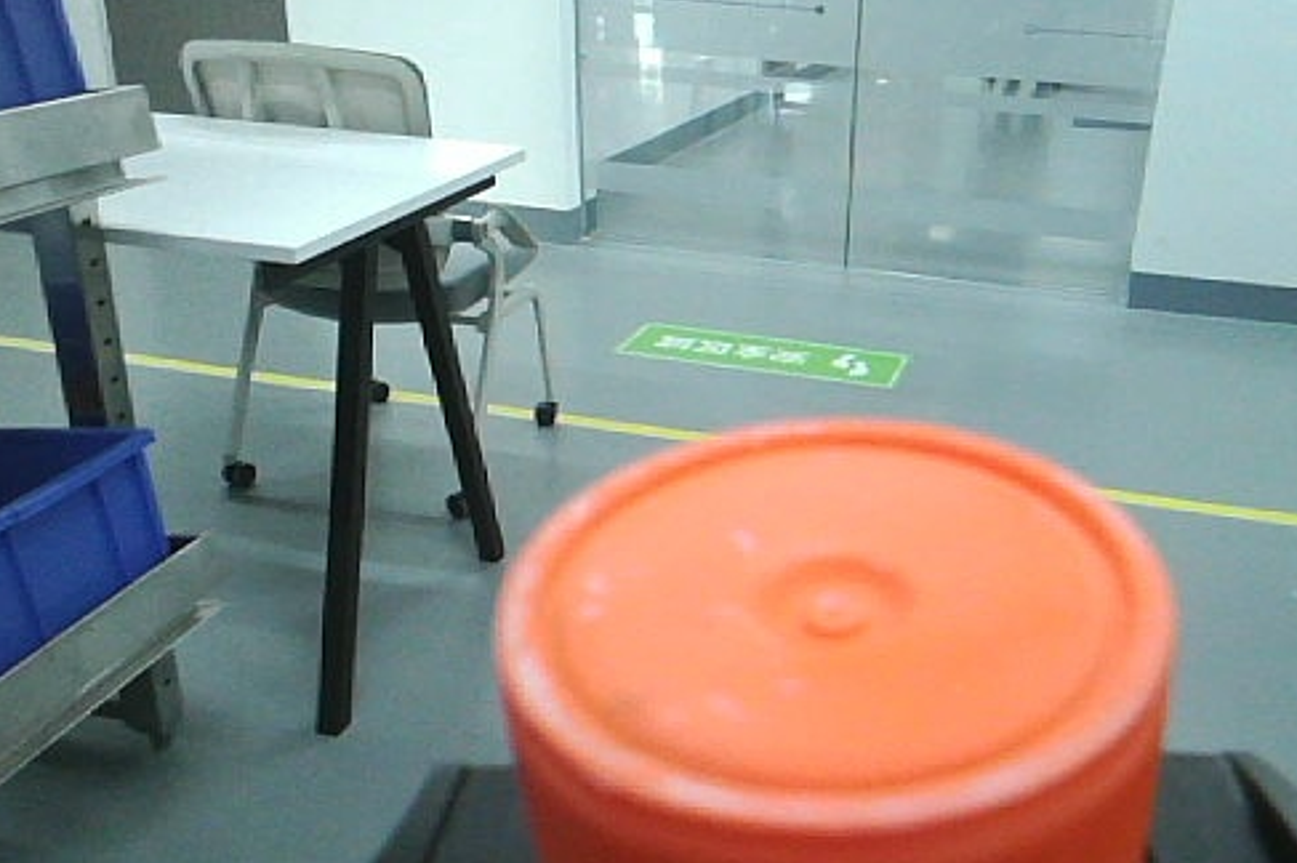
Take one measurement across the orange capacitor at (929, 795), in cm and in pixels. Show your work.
Real size ≈ 3.8 cm
Endpoints: (523, 795), (1154, 795)
Size in the image = 1154 − 523 = 631 px
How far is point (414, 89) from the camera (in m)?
2.18
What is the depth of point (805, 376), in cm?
333.5
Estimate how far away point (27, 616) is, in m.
1.38
